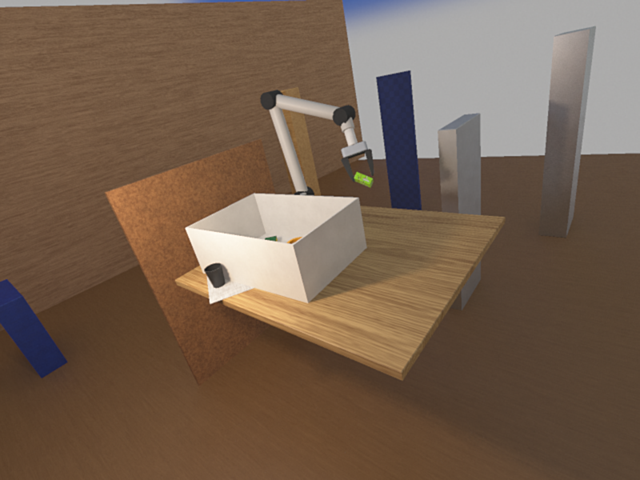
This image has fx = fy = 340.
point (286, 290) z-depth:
1.2 m
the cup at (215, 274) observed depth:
1.3 m
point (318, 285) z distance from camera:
1.2 m
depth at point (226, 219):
1.6 m
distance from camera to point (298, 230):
1.6 m
